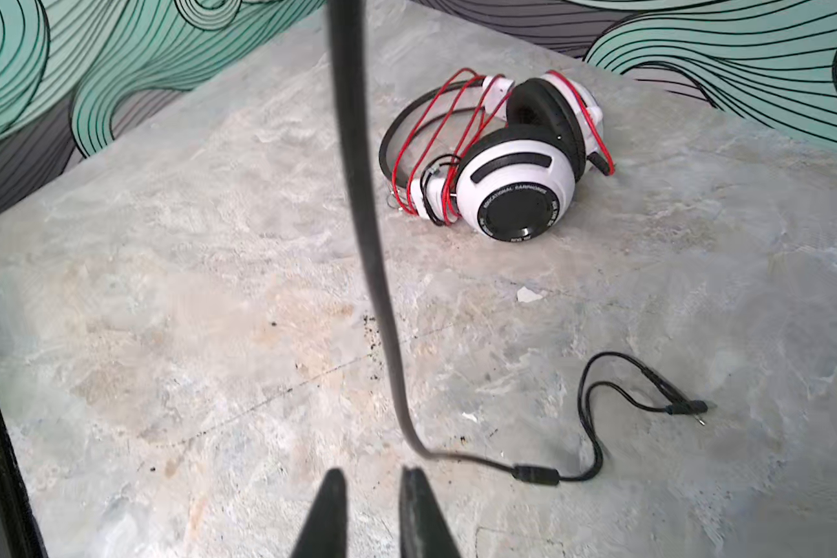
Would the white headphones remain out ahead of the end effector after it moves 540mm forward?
No.
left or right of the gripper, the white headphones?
Right.
